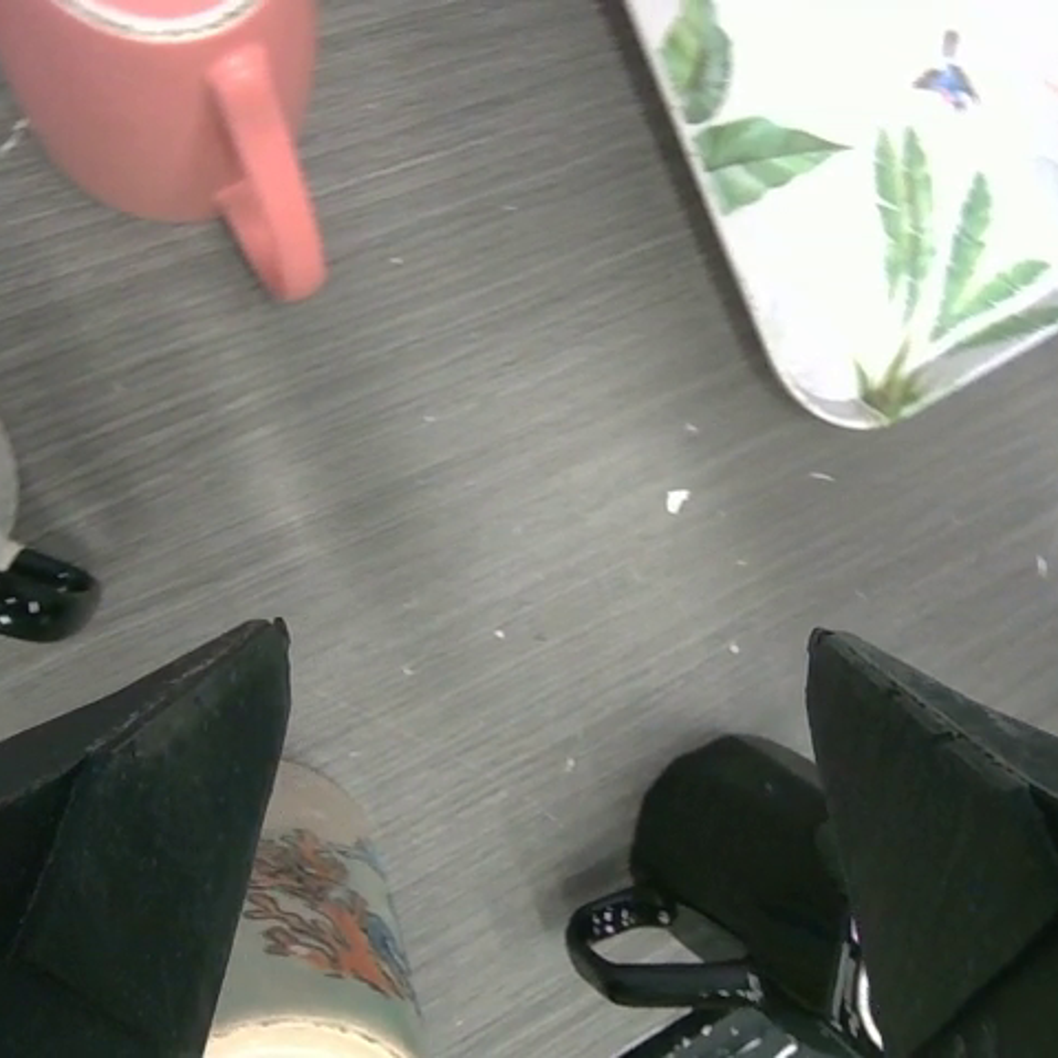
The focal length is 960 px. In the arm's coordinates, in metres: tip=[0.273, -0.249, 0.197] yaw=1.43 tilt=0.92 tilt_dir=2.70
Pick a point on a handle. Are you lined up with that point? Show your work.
Handle: pixel (267, 203)
Going straight down, the gripper lands at: (354, 585)
Gap right in the image: about -0.034 m
Gap up in the image: about 0.099 m
Image right, in the arm's axes = (cos(yaw), sin(yaw)) = (cos(1.43), sin(1.43)) = (0.140, 0.990)
Image up, in the arm's axes = (-sin(yaw), cos(yaw)) = (-0.990, 0.140)
Move = gap right * image right + gap up * image up = -0.034 * (0.140, 0.990) + 0.099 * (-0.990, 0.140) = (-0.103, -0.020) m
Goal = tip + move = (0.273, -0.249) + (-0.103, -0.020) = (0.170, -0.269) m
Distance to move = sqrt((-0.103)^2 + (-0.020)^2) = 0.105 m
Lined up (within 0.02 m)? 0.105 >= 0.02, so no
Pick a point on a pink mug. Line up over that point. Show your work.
Pink mug: pixel (155, 82)
Going straight down, the gripper lands at: (354, 585)
Gap right in the image: about -0.059 m
Gap up in the image: about 0.116 m
Image right, in the arm's axes = (cos(yaw), sin(yaw)) = (cos(1.43), sin(1.43)) = (0.140, 0.990)
Image up, in the arm's axes = (-sin(yaw), cos(yaw)) = (-0.990, 0.140)
Move = gap right * image right + gap up * image up = -0.059 * (0.140, 0.990) + 0.116 * (-0.990, 0.140) = (-0.123, -0.042) m
Goal = tip + move = (0.273, -0.249) + (-0.123, -0.042) = (0.150, -0.291) m
Distance to move = sqrt((-0.123)^2 + (-0.042)^2) = 0.130 m
Lined up before moving (within 0.02 m)? 0.130 >= 0.02, so no
